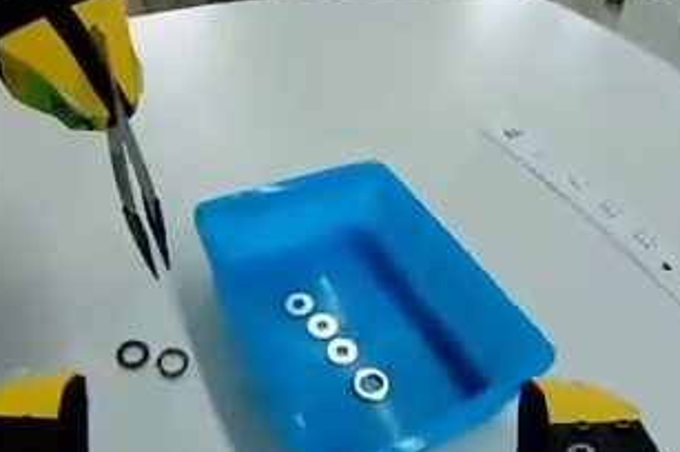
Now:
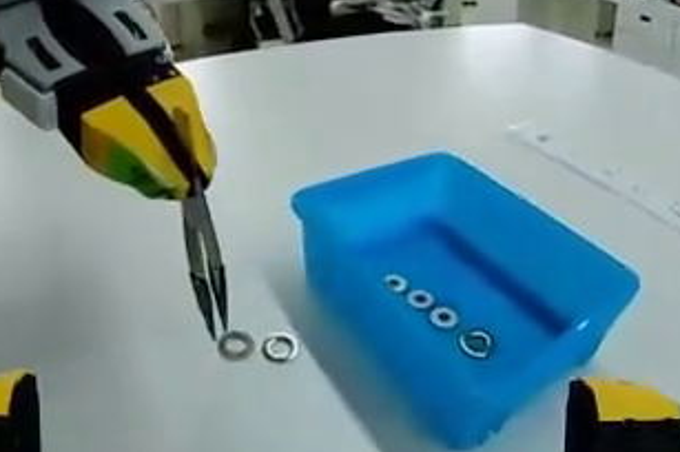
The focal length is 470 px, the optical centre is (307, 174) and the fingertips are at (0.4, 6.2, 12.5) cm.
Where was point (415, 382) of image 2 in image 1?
[289, 426]
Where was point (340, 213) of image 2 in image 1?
[250, 223]
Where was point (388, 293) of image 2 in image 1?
[286, 318]
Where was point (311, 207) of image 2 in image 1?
[211, 222]
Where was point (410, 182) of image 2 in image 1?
[335, 192]
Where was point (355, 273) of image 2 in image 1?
[251, 293]
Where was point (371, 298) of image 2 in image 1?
[263, 323]
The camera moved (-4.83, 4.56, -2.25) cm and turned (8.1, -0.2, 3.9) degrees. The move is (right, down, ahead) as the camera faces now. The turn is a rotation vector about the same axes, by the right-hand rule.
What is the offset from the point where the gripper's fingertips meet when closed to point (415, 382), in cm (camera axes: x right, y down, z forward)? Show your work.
Same point in image 1: (289, 426)
Lens distortion: too large to triangulate
Depth by eye ~ 19.4 cm
Right of the camera ~ 4.9 cm
Down from the camera ~ 9.4 cm
Offset = (right, down, depth) - fingertips = (4.9, 9.4, 19.4) - (0.4, 6.2, 12.5) = (4.5, 3.2, 6.9) cm
Would the fingertips close on that exact spot? no
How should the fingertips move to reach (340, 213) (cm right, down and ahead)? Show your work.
Same point in image 1: (250, 223)
Lens distortion: small
Corrected for the turn = (250, 223) rotated by (-8.1, 0.2, -3.9) degrees = (256, 295)
Parallax in x = 256 - 340 = -84 px
Pixels from centre = 256 - 307 = -51 px
Depth = (focal length * move right - pixels from centre * move ahead) / parallax = (470 * (-4.83) - (-51) * (-2.25)) / (-84) = (-2270.1 - 114.75) / (-84) = -2384.85 / (-84) = 28.4 cm
Right of the camera = (x - centre x) * depth / focal length = (340 - 307) * 28.4 / 470 = 2.0 cm
Down from the camera = (y - centre y) * depth / focal length = (213 - 174) * 28.4 / 470 = 2.4 cm
Offset = (right, down, depth) - fingertips = (2.0, 2.4, 28.4) - (0.4, 6.2, 12.5) = (1.6, -3.8, 15.9) cm
Would the fingertips close on that exact spot? no
